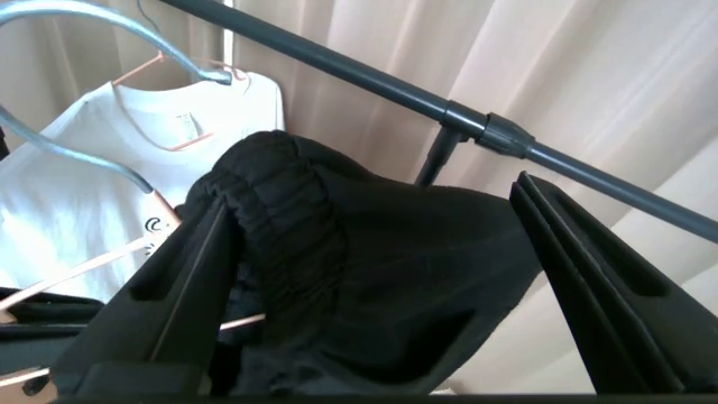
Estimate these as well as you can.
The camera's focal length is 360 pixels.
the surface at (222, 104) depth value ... 58.0 centimetres
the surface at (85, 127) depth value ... 46.6 centimetres
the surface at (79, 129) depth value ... 46.1 centimetres
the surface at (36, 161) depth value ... 44.1 centimetres
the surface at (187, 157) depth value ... 57.3 centimetres
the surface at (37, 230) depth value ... 46.4 centimetres
